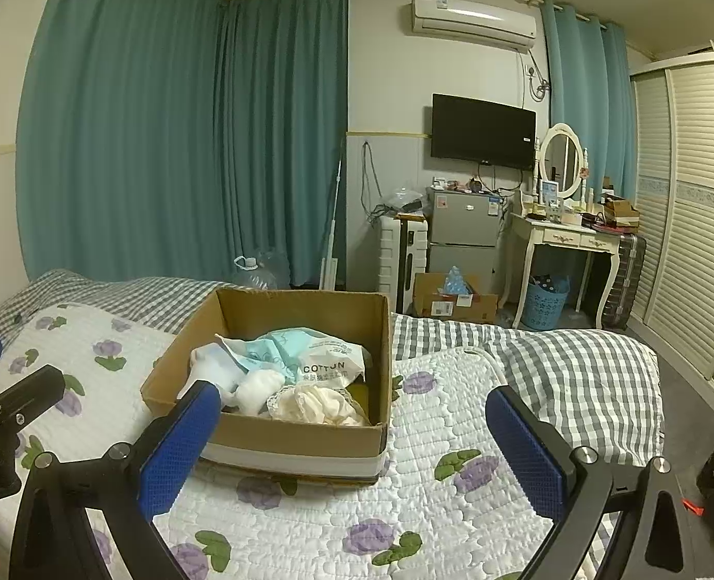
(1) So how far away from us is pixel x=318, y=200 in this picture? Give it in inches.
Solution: Close to 85.3 in.
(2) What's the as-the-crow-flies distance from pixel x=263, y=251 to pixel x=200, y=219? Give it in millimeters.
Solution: Best guess: 535 mm.
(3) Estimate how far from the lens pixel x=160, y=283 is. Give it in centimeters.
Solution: Estimated at 60.6 cm.
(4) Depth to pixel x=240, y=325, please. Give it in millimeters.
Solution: The camera is 399 mm from pixel x=240, y=325.
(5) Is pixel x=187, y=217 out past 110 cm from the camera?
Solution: Yes.
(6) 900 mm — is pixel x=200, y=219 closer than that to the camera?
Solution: No.
